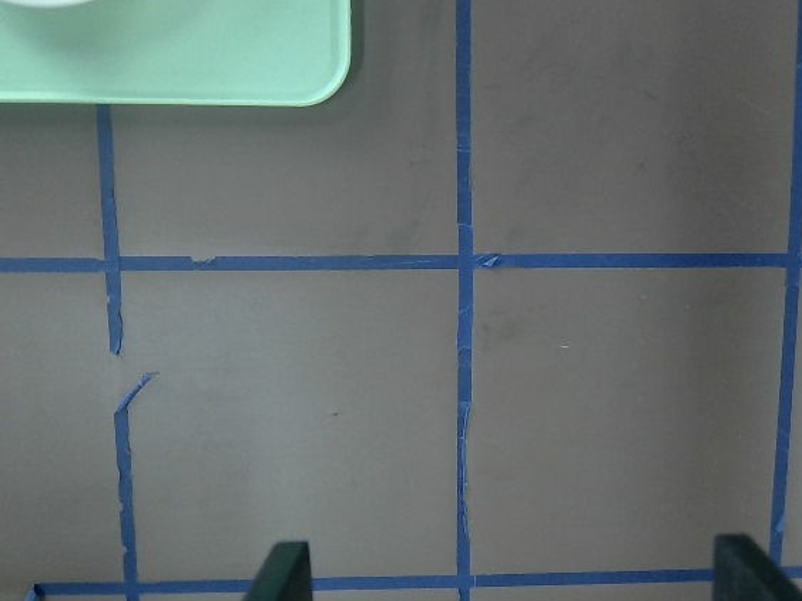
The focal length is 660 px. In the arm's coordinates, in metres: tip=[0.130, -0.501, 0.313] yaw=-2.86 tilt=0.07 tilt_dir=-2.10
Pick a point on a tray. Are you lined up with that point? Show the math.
Tray: pixel (181, 36)
Where the gripper would land: (457, 371)
Error right in the image ≈ -0.179 m
Error up in the image ≈ 0.234 m
Image right, in the arm's axes = (cos(yaw), sin(yaw)) = (cos(-2.86), sin(-2.86)) = (-0.961, -0.278)
Image up, in the arm's axes = (-sin(yaw), cos(yaw)) = (0.278, -0.961)
Move = error right × image right + error up × image up = -0.179 × (-0.961, -0.278) + 0.234 × (0.278, -0.961) = (0.237, -0.175) m
New position = tip + move = (0.130, -0.501) + (0.237, -0.175) = (0.367, -0.676) m
Distance to move = √(0.237² + (-0.175)²) = 0.295 m
Lined up (within 0.02 m)? 0.295 ≥ 0.02, so no
